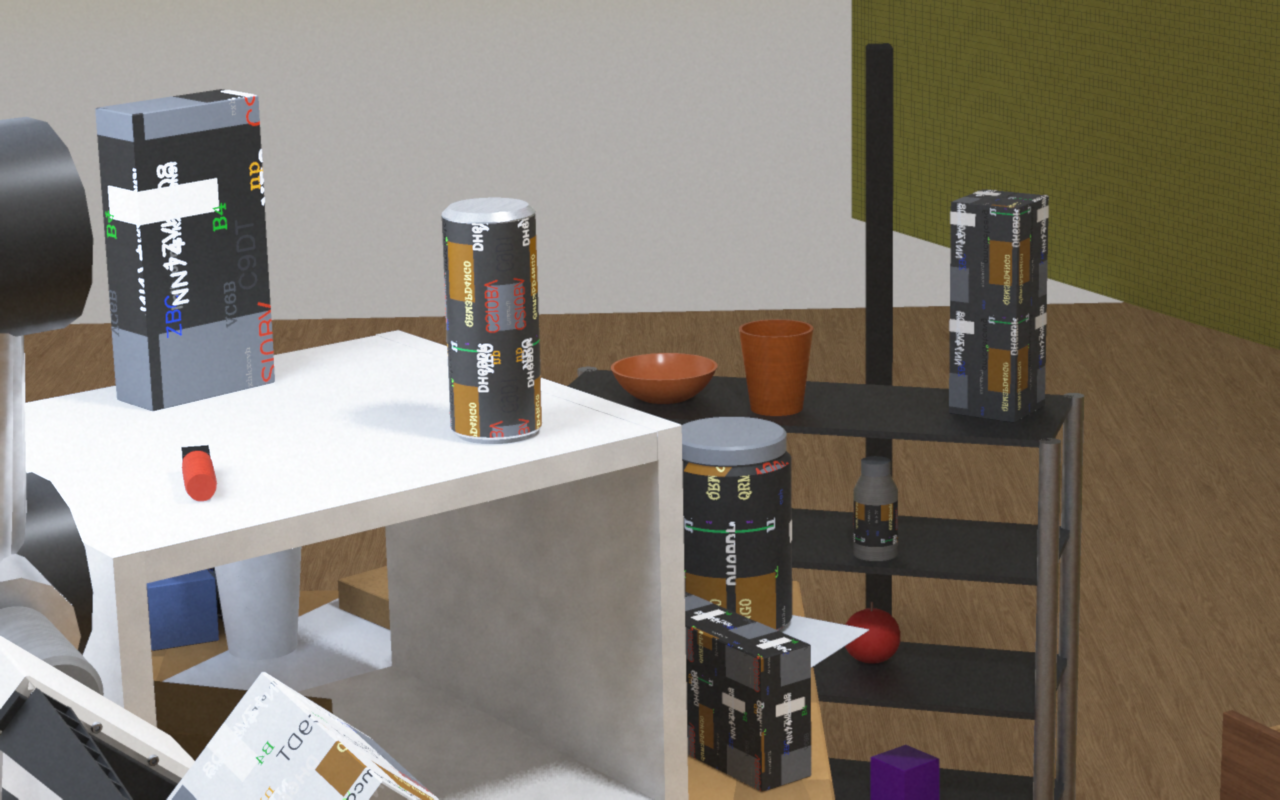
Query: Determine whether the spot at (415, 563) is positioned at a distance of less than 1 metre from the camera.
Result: No.
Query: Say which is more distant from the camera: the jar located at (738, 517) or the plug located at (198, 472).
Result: The jar.
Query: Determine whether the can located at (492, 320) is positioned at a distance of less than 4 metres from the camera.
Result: Yes.
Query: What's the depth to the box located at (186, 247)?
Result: 1.65 metres.
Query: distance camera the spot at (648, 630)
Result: 1.64 metres.
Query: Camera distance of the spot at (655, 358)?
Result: 2.95 metres.
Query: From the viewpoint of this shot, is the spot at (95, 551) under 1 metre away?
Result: No.
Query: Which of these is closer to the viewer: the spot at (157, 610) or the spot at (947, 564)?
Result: The spot at (157, 610).
